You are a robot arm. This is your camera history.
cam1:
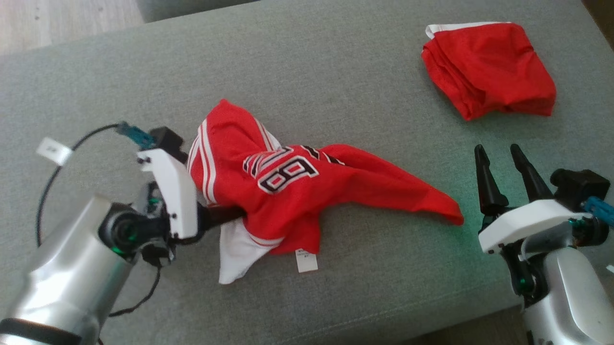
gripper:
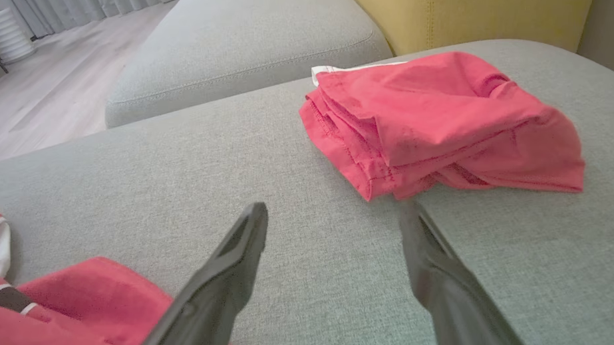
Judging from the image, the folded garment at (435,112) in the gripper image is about 167 millimeters long.
